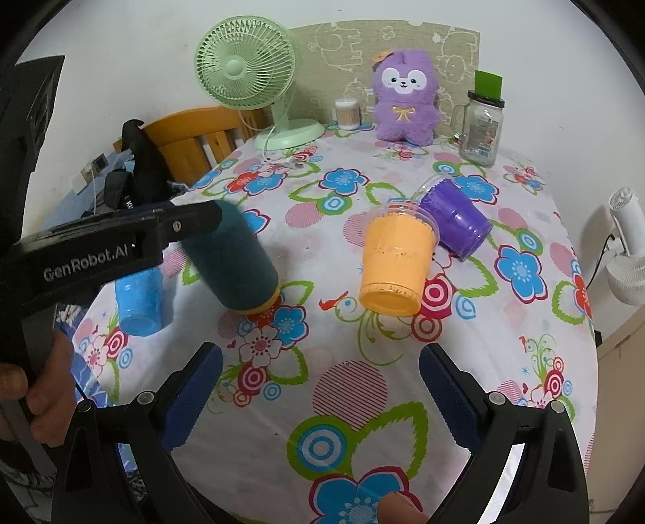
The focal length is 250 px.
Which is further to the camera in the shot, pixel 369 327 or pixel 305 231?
pixel 305 231

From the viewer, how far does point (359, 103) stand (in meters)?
0.49

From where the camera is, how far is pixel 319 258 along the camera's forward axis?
0.900 ft

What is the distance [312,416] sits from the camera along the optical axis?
0.570ft

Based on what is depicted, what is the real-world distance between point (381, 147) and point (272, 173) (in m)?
0.22

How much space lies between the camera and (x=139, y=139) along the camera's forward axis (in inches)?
25.83

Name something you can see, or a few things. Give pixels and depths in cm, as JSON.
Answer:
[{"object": "teal cup", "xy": [231, 258], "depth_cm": 18.1}, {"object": "purple cup", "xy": [457, 222], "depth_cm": 21.5}, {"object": "light blue cup", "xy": [139, 300], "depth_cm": 21.4}, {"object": "floral tablecloth", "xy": [363, 403], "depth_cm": 17.5}, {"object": "orange cup", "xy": [397, 262], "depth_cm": 18.7}]

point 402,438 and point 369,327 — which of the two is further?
point 369,327

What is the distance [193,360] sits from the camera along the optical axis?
0.297 ft

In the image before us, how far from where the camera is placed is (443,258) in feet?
0.82

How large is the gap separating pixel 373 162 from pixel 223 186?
28.2 cm

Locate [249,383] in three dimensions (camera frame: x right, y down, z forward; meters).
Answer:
(-0.062, 0.094, 0.197)

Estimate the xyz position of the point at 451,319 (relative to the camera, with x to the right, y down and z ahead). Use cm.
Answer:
(12.1, 4.0, 20.5)

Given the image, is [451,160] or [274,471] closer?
[274,471]

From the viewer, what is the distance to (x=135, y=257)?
6.7 cm

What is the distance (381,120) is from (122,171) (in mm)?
989

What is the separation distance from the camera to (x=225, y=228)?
0.17m

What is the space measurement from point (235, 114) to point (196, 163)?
1.052 ft
